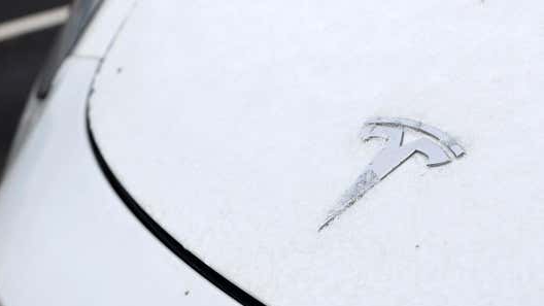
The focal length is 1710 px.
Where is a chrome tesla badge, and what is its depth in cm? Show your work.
Pixel: (396, 155)
Opposite edges: (318, 229), (438, 129)
Size in the image = √((438 − 318)² + (229 − 129)²) = 156 px
Physical size ≈ 7.8 cm
Distance from the camera = focal length × physical size ÷ size in the image = 1710 × 7.8 ÷ 156 = 85.5 cm
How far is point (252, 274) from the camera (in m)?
0.86
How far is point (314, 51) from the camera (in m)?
0.94
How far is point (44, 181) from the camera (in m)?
1.03
